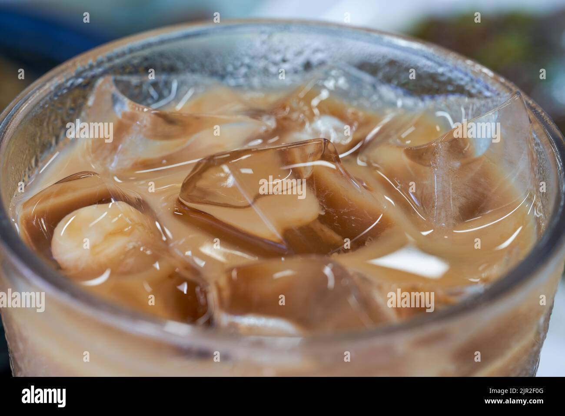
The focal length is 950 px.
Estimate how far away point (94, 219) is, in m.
0.13
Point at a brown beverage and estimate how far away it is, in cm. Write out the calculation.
Location: (284, 201)
Endpoints: (11, 209), (534, 197)
Size in pixels = √((534 - 11)² + (209 - 197)²) = 523 px
Real size ≈ 7.4 cm
Distance = focal length × real size / size in pixels = 950 × 7.4 / 523 = 13.4 cm
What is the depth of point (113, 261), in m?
0.12
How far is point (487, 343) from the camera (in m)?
0.11
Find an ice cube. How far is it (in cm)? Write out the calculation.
Location: (284, 199)
Endpoints: (182, 186), (385, 214)
Size in pixels = √((385 - 182)² + (214 - 186)²) = 205 px
Real size ≈ 2.9 cm
Distance = focal length × real size / size in pixels = 950 × 2.9 / 205 = 13.4 cm
